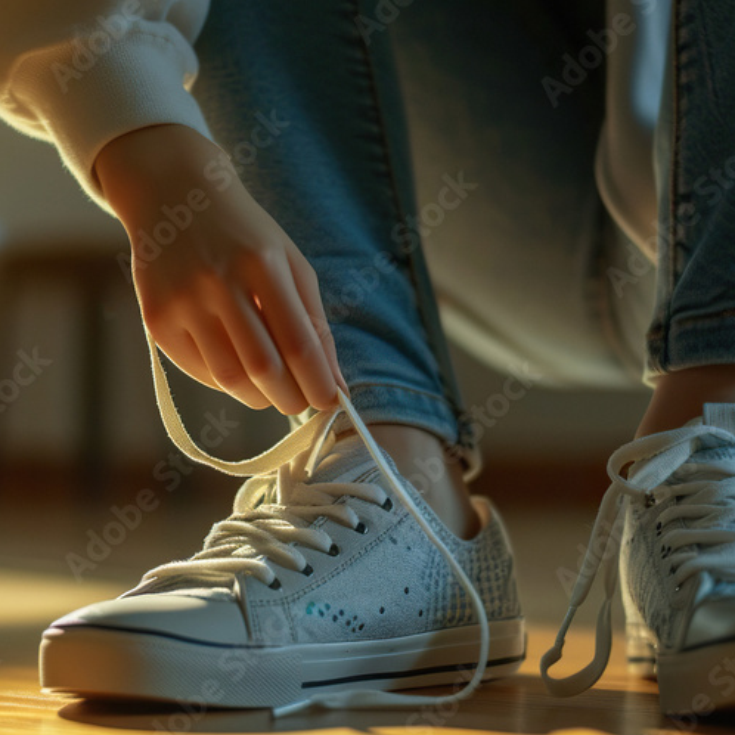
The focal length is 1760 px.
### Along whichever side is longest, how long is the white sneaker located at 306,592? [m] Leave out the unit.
0.252

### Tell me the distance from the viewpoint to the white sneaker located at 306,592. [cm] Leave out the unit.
92.3

